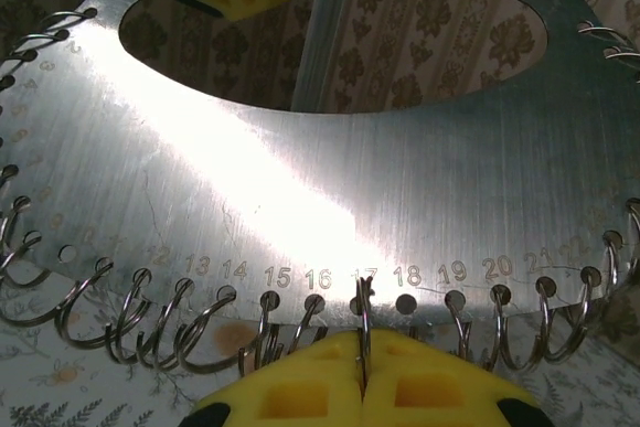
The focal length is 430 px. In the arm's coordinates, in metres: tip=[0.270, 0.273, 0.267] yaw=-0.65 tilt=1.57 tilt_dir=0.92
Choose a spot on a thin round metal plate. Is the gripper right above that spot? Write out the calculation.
Thin round metal plate: pixel (332, 177)
Spot straight below the gripper: (361, 351)
Error right in the picture ≈ -0.014 m
Error up in the picture ≈ 0.025 m
Picture right, in the arm's axes = (cos(yaw), sin(yaw)) = (cos(-0.65), sin(-0.65)) = (0.796, -0.605)
Picture up, in the arm's axes = (-sin(yaw), cos(yaw)) = (0.605, 0.796)
Move = error right × picture right + error up × picture up = -0.014 × (0.796, -0.605) + 0.025 × (0.605, 0.796) = (0.004, 0.028) m
Target = tip + move = (0.270, 0.273) + (0.004, 0.028) = (0.274, 0.301) m
Length of the move = √(0.004² + 0.028²) = 0.028 m
Lined up (within 0.02 m)? 0.028 ≥ 0.02, so no
